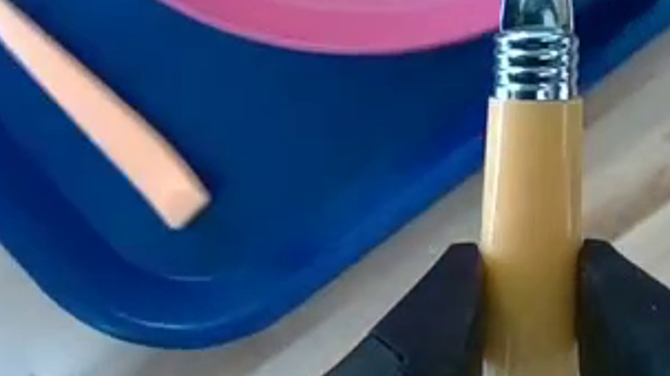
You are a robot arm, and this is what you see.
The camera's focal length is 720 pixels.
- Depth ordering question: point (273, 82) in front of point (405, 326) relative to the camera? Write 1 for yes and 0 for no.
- 0
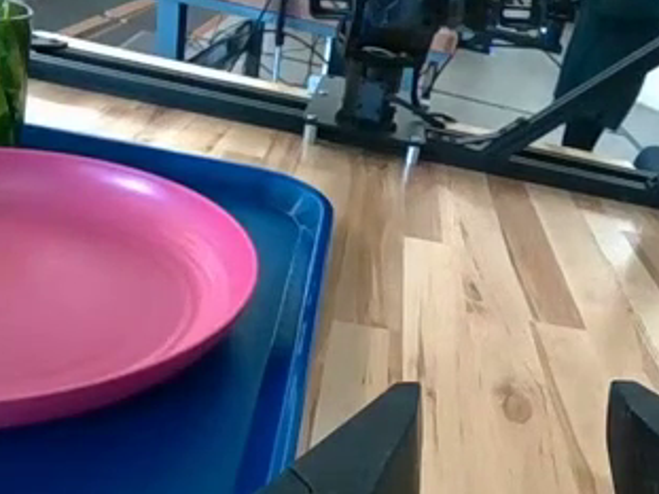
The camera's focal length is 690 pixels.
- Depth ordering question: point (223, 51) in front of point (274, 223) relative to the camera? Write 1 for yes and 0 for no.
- 0
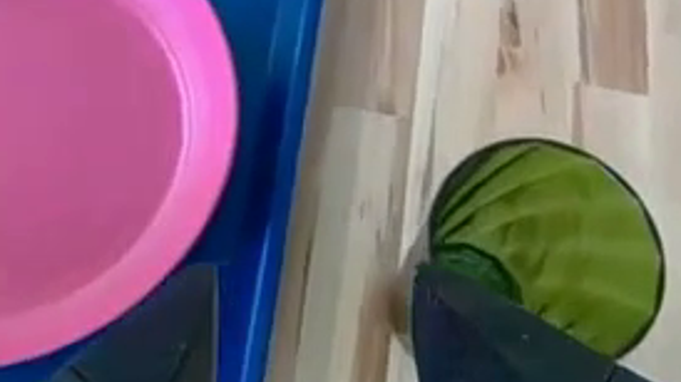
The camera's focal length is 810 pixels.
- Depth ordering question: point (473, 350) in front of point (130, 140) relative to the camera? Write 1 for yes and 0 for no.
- 1
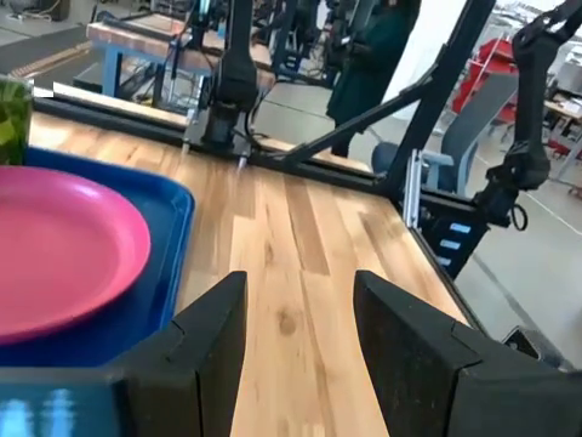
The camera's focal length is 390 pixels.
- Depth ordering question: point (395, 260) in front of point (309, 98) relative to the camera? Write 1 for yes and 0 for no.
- 1
